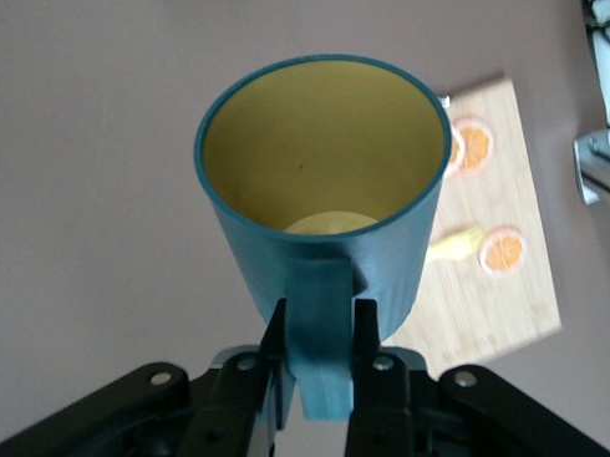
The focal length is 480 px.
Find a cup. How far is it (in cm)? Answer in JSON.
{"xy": [323, 152], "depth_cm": 21.5}
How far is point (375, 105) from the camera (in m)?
0.193
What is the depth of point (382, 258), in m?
0.150
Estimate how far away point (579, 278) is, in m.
0.595
